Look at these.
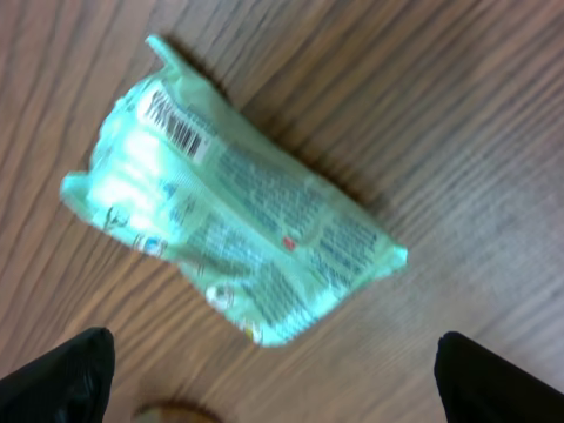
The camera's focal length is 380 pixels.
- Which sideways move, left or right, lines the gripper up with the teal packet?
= left
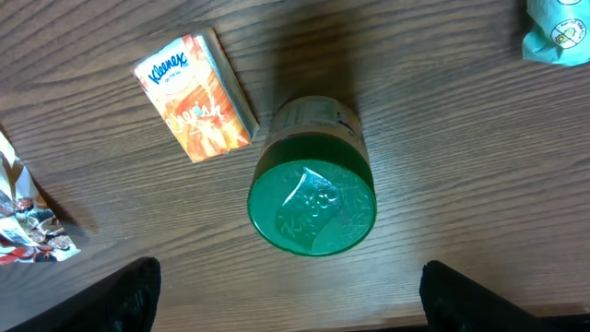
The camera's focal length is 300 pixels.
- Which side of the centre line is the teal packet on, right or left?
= right
